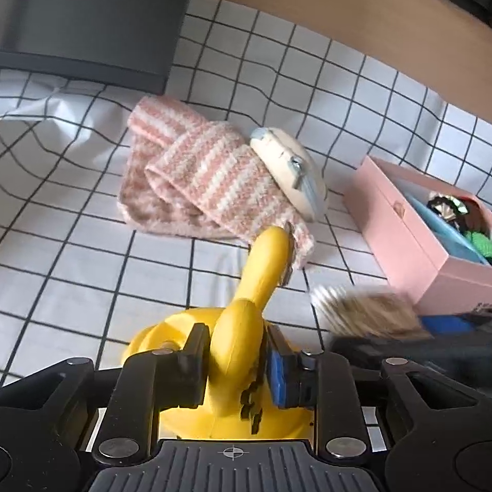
Input: Hey, could you tell me where the beige zip pouch sits relative to the gripper camera? Give me x, y, z in centimeters, with the axes defined as x forward, y right, z down.
Output: 31.2, 4.7, -6.3
Input: position of the yellow plush toy wrt camera, x forward, y right, z down, units centimeters?
Output: 12.3, 0.6, 2.2
